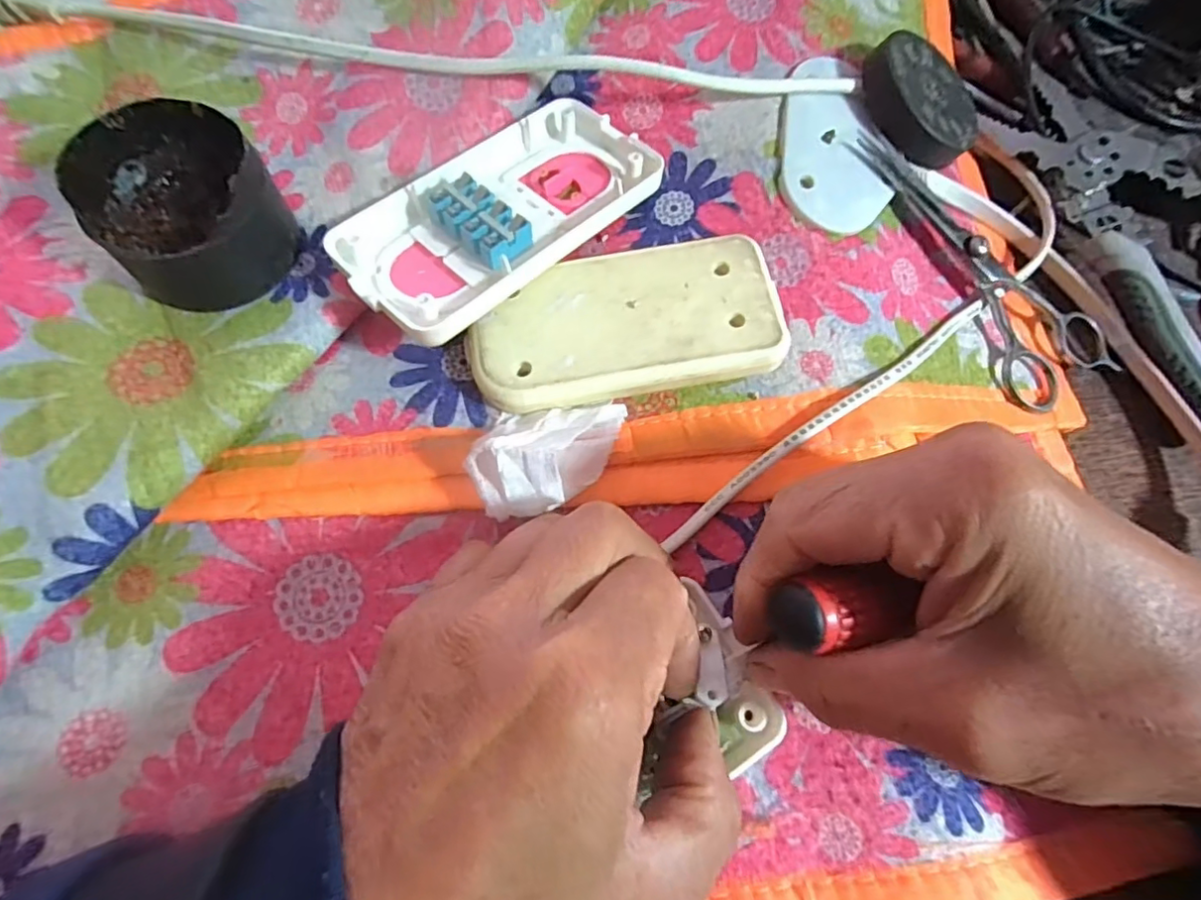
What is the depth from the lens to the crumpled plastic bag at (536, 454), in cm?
19.5
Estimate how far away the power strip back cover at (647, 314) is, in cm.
21.7
